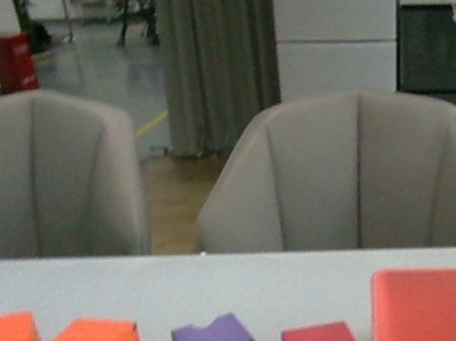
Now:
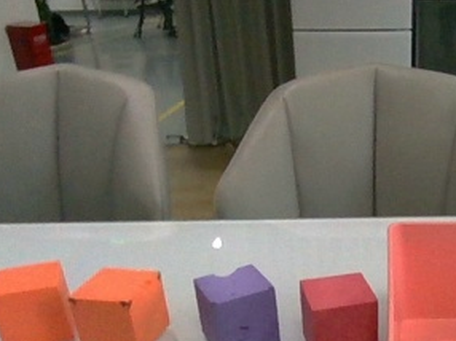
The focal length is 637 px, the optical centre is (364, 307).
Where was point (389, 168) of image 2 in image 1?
[374, 194]
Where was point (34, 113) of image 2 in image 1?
[8, 143]
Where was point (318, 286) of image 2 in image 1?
[300, 338]
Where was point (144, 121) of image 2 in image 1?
[122, 150]
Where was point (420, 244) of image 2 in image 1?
[404, 292]
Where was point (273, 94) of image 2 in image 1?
[255, 121]
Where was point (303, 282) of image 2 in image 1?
[285, 334]
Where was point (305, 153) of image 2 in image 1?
[288, 181]
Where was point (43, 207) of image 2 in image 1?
[20, 238]
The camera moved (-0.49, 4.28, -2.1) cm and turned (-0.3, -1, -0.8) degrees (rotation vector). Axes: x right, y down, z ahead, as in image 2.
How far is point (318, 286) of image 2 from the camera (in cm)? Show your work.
In image 1: (300, 338)
Lens distortion: small
Without the rotation = (300, 338) rotated by (0.3, 1, 0.8) degrees = (311, 334)
Disparity in y = 334 - 286 = 48 px
Pixels from centre = 334 - 307 = 27 px
Depth = (focal length * move down - pixels from centre * move ahead) / disparity = (637 * 4.28 - 27 * (-2.1)) / 48 = (2726.36 - (-56.7)) / 48 = 2783.06 / 48 = 58.0 cm
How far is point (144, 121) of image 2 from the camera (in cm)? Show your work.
In image 1: (122, 150)
Lens distortion: small
Without the rotation = (122, 150) rotated by (0.3, 1, 0.8) degrees = (137, 144)
Disparity in y = 144 - 121 = 23 px
Pixels from centre = 144 - 307 = -163 px
Depth = (focal length * move down - pixels from centre * move ahead) / disparity = (637 * 4.28 - (-163) * (-2.1)) / 23 = (2726.36 - 342.3) / 23 = 2384.06 / 23 = 103.7 cm
